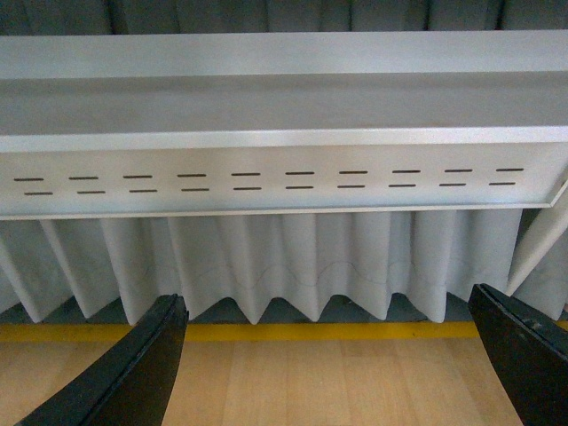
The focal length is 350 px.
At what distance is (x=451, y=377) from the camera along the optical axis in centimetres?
71.3

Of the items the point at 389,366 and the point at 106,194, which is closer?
the point at 106,194

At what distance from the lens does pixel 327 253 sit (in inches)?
30.82

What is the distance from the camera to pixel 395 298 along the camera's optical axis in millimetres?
823

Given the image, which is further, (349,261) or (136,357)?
(349,261)

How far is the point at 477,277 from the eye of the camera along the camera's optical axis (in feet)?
2.436

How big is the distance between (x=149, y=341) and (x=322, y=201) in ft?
1.832

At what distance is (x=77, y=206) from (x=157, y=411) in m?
0.633

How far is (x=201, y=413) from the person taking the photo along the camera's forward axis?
25.92 inches

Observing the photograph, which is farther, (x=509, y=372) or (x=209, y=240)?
(x=209, y=240)

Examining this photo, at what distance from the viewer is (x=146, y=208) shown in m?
0.624

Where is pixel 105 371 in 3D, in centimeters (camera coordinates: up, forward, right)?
(-3.1, 7.0, -3.6)

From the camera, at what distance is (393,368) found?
73.3 cm

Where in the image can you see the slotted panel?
[267,180]

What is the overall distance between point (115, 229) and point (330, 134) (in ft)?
1.656

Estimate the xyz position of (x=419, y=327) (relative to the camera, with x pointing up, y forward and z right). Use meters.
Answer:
(-0.257, 0.815, 0.313)

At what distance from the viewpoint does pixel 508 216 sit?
2.192 ft

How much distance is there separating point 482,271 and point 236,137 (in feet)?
1.933
